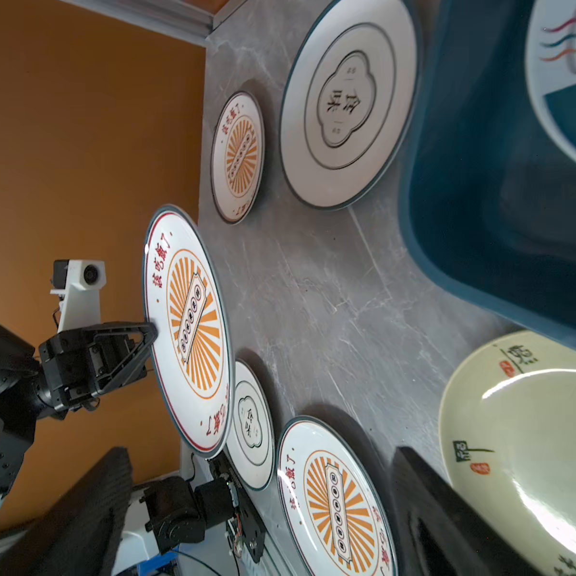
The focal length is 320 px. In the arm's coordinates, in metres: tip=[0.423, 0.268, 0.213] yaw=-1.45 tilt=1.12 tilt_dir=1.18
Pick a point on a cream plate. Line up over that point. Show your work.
Cream plate: at (185, 310)
Where the gripper would land: (545, 367)
Offset right in the image ≈ -0.181 m
Offset up in the image ≈ 0.025 m
Image right, in the arm's axes = (cos(yaw), sin(yaw)) = (cos(-1.45), sin(-1.45)) = (0.121, -0.993)
Image up, in the arm's axes = (-sin(yaw), cos(yaw)) = (0.993, 0.121)
Move = offset right * image right + offset up * image up = -0.181 * (0.121, -0.993) + 0.025 * (0.993, 0.121) = (0.003, 0.183) m
New position = tip + move = (0.423, 0.268) + (0.003, 0.183) = (0.426, 0.451) m
Length of the move = sqrt(0.003^2 + 0.183^2) = 0.183 m
Already lined up (within 0.02 m)? 0.183 >= 0.02, so no
